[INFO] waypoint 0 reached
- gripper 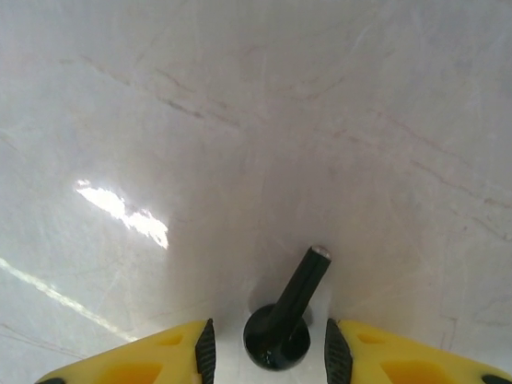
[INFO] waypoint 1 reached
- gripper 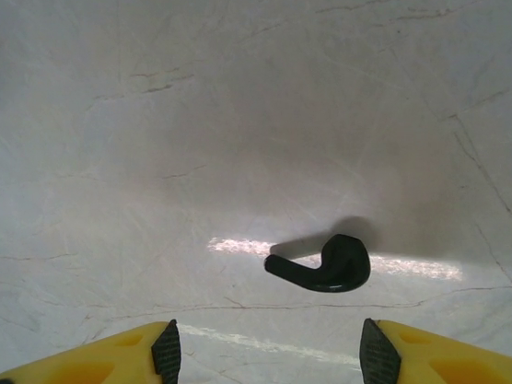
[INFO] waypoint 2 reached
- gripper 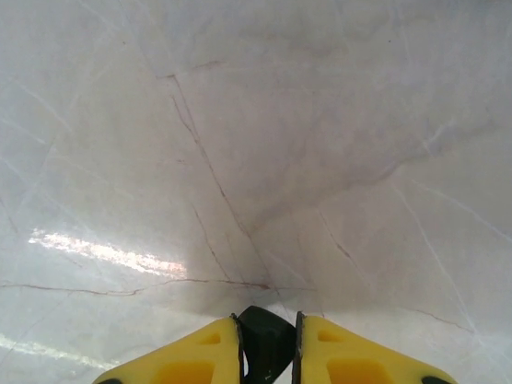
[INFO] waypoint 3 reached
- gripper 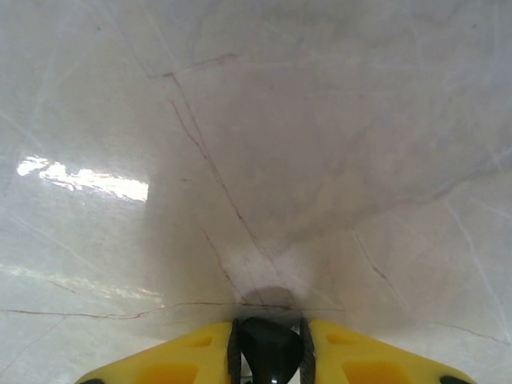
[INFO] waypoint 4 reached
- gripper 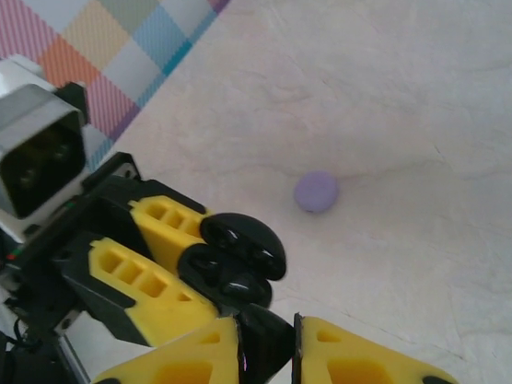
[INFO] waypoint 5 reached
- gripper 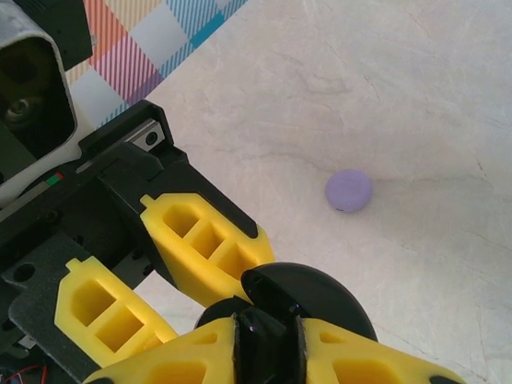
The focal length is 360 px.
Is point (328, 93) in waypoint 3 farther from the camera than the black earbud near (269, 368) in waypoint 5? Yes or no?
No.
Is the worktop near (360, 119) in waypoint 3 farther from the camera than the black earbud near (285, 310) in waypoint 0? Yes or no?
No.
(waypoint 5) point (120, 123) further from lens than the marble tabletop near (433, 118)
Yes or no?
No.
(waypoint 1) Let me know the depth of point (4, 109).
~12.6 cm.
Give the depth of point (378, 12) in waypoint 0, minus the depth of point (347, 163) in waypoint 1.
-3.4 cm.
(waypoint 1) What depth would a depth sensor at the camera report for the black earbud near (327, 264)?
~10.8 cm.
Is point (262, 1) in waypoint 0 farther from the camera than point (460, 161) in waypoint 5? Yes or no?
No.
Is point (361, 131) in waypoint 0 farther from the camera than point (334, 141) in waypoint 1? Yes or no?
No.
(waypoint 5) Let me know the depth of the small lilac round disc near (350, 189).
~38.6 cm.
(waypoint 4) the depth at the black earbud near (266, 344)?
~8.2 cm.
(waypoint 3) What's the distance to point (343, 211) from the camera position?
~7.3 cm.
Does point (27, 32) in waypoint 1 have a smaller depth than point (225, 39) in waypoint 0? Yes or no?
No.
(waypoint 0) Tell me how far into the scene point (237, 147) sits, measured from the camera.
~7.9 cm.
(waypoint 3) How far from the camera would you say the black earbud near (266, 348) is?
~8.3 cm.
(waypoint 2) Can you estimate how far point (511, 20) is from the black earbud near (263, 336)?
~8.9 cm.
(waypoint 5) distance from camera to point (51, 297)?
~9.9 cm.
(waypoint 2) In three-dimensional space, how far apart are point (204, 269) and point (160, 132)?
~3.8 cm.
